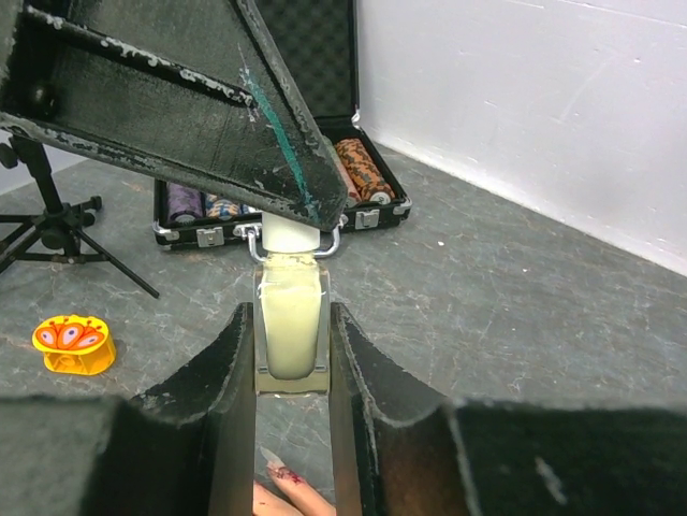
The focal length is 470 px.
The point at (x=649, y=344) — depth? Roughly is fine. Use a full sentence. From the lens, the point at (x=649, y=344) is about 19 in away.
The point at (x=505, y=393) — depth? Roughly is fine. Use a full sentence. From the lens, the point at (x=505, y=393) is about 17 in away.
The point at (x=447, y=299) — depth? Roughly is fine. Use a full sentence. From the lens, the point at (x=447, y=299) is about 20 in away.
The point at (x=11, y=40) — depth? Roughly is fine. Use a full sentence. From the lens, the point at (x=11, y=40) is about 3 in away.
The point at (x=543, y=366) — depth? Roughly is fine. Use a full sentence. From the lens, the point at (x=543, y=366) is about 18 in away.
